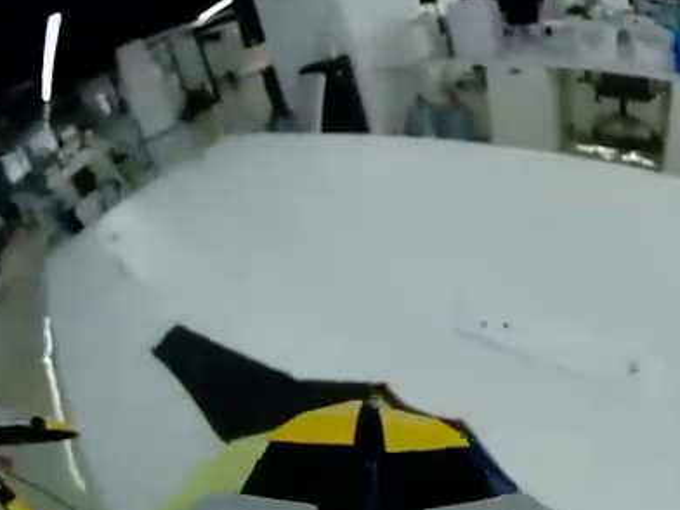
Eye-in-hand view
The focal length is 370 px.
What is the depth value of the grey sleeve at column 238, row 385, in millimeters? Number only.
524
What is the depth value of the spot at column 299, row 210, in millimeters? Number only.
926
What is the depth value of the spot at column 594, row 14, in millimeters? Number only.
3208
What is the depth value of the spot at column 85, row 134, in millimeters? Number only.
4621
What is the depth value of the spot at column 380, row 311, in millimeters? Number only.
577
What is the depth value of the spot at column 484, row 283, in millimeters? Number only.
553
